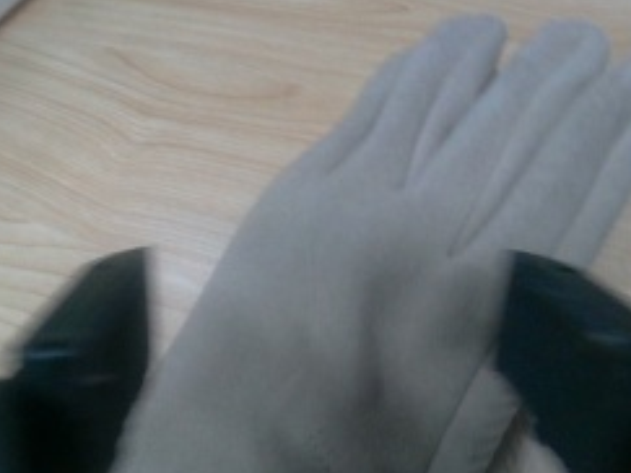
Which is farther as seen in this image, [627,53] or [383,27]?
[383,27]

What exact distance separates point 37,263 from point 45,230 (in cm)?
1.5

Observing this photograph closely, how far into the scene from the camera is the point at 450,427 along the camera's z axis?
0.388ft

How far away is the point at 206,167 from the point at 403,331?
10.9cm

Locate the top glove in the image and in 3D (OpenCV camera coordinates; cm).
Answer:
(370, 344), at (1.3, 2.6, 13.4)

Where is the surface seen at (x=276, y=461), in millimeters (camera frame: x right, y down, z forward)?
(-8, 48, 118)

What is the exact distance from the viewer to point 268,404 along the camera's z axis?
0.127 metres

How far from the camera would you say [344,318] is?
0.141 metres

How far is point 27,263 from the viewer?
0.191 meters

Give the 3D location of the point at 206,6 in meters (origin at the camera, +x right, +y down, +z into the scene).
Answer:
(-0.053, -0.110, 0.272)

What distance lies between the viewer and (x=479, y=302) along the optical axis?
134mm

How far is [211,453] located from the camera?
12.4cm

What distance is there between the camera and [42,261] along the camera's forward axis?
191mm

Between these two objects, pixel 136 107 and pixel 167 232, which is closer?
pixel 167 232

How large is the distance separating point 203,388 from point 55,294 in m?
0.080

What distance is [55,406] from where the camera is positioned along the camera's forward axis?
0.061 meters

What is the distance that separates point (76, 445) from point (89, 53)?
0.240 metres
